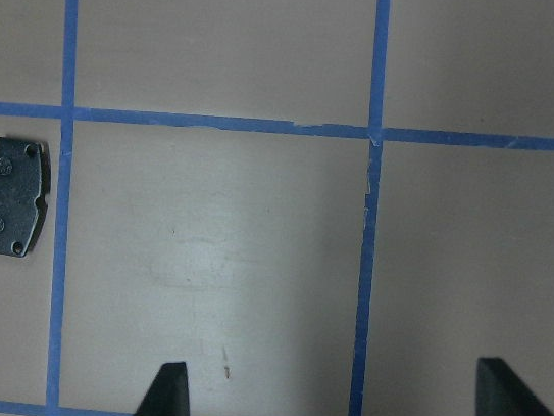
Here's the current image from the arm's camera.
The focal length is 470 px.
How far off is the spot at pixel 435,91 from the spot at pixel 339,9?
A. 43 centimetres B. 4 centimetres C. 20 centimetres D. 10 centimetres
D. 10 centimetres
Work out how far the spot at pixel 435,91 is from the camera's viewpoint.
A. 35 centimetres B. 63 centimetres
A. 35 centimetres
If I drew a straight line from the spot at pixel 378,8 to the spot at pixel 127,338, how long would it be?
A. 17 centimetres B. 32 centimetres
B. 32 centimetres
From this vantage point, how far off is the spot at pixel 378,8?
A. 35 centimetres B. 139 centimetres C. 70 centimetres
A. 35 centimetres
